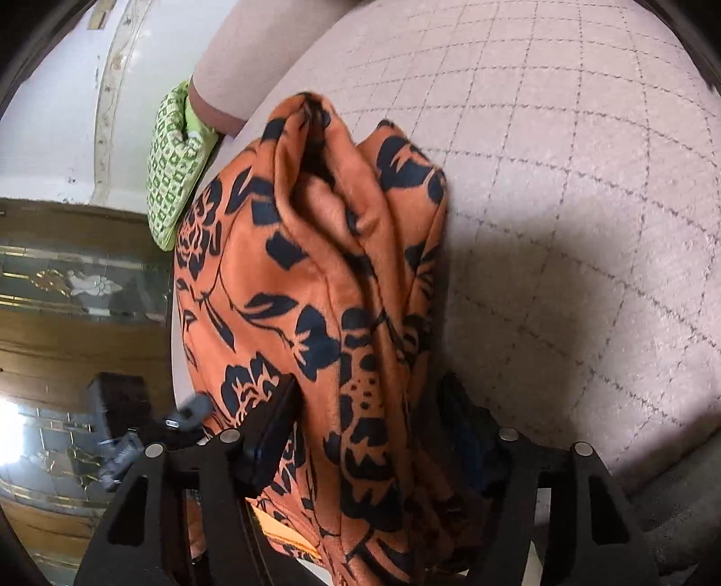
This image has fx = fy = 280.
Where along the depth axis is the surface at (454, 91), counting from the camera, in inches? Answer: roughly 4.5in
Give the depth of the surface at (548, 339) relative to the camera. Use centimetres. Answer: roughly 8.5cm
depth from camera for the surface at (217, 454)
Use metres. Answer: roughly 0.066m
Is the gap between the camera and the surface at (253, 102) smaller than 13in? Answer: nope
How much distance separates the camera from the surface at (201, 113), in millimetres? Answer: roughly 492mm
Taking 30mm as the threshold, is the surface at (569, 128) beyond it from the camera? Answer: yep
